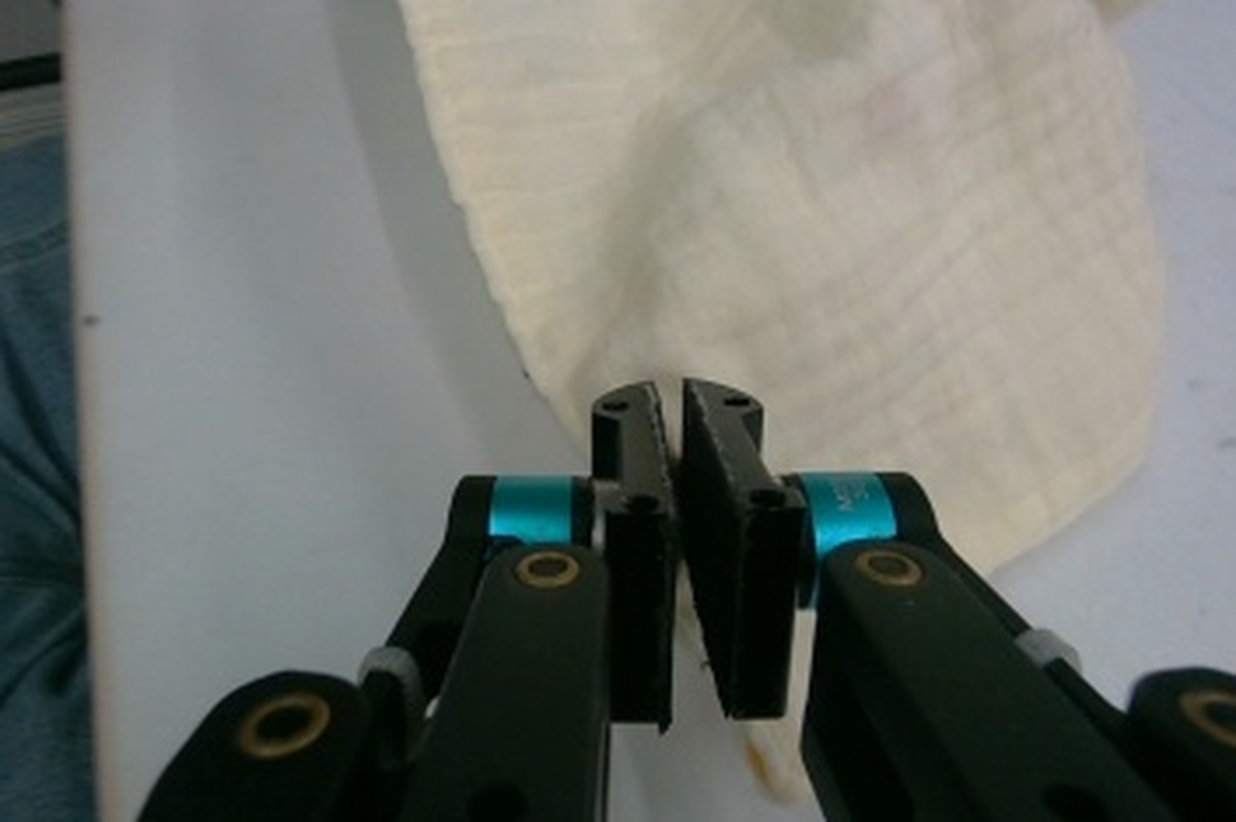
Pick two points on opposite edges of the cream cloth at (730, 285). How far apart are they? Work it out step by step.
Actual span ~ 15.9 cm
Edges: (491, 285), (1164, 285)
Span in pixels = 1164 - 491 = 673 px
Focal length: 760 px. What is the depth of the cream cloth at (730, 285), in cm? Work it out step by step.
Depth = focal length * actual span / span in pixels = 760 * 15.9 / 673 = 18.0 cm
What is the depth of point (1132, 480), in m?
0.154
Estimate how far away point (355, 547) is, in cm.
15.1
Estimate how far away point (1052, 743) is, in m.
0.048
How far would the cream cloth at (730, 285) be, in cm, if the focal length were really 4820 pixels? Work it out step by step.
Depth = focal length * actual span / span in pixels = 4820 * 15.9 / 673 = 113.9 cm
